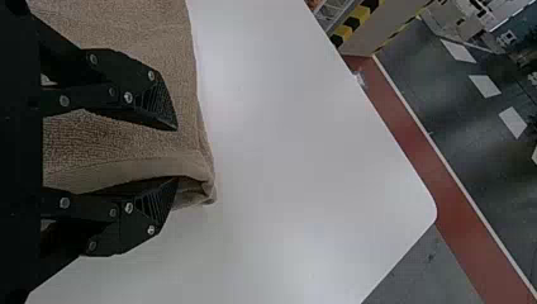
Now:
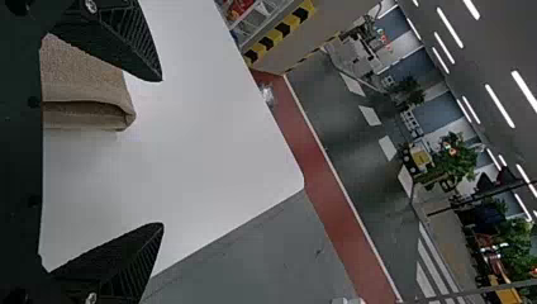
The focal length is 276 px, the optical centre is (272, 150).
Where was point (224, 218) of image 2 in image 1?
[344, 289]
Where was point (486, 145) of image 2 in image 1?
out of view
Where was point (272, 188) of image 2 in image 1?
[399, 227]
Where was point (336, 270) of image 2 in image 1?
[457, 278]
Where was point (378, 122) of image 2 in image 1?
[496, 91]
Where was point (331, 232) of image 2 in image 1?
[446, 231]
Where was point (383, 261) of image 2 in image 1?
[521, 267]
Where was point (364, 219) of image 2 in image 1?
[488, 214]
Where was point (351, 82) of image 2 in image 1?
[456, 49]
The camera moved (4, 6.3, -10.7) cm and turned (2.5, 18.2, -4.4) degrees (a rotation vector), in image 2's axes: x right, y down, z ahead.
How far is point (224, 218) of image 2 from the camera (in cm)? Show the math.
In image 1: (344, 289)
Lens distortion: small
With the camera's turn undone = (344, 289) rotated by (-2.5, -18.2, 4.4) degrees = (244, 303)
Disparity in y = 303 − 218 = 85 px
Pixels from centre = 303 − 150 = 153 px
Depth = (focal length × move down − pixels from centre × move ahead) / disparity = (276 × 6.3 − 153 × (-10.7)) / 85 = (1738.8 − (-1637.1)) / 85 = 3375.9 / 85 = 39.7 cm
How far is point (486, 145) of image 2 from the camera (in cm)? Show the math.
In image 1: out of view, so can't triangulate
Estimated depth ≈ 970.5 cm
